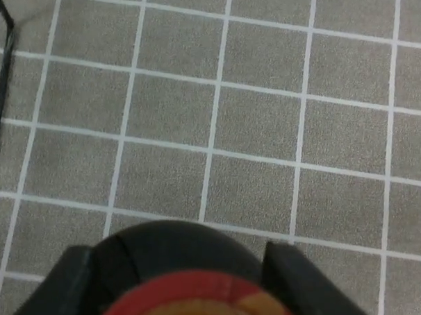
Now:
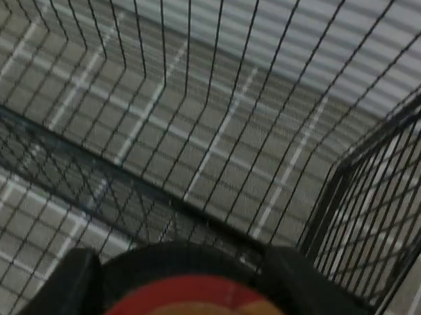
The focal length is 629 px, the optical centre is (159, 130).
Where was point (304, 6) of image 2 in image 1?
out of view
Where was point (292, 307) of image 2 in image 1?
on the gripper
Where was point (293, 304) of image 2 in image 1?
on the gripper
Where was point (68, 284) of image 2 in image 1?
on the gripper
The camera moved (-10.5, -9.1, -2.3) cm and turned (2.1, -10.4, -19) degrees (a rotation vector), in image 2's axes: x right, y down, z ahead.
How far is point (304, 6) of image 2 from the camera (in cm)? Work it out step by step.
Same point in image 1: out of view, so can't triangulate
Depth by eye ≈ 32.2 cm
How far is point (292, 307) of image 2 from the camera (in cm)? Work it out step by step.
Same point in image 1: it moves with the camera, so can't triangulate
Depth by eye ≈ 9.3 cm
